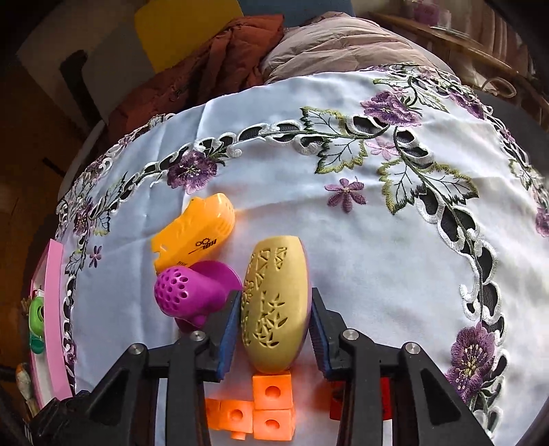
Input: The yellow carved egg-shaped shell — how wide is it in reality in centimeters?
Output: about 3.5 cm
